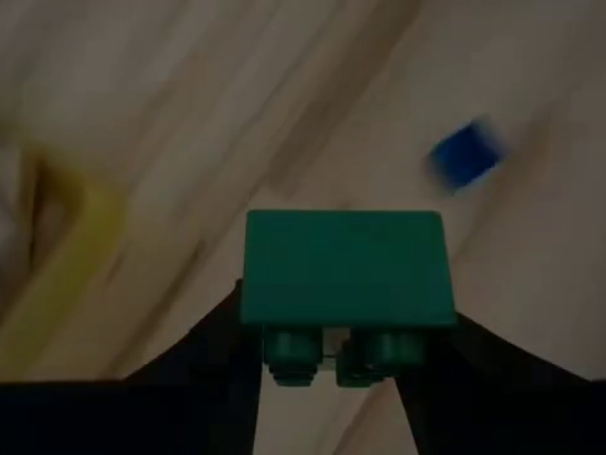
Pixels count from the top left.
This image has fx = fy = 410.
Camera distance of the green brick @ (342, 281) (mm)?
62 mm or so.
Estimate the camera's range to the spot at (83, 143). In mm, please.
Somewhere near 277 mm.
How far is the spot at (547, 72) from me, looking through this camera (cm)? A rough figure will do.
Somewhere near 30 cm.
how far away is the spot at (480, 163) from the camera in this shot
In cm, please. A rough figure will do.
It's about 27 cm away.
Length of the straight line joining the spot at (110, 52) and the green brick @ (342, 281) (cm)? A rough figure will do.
Around 30 cm, point to point.
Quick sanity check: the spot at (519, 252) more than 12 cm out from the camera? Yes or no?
yes
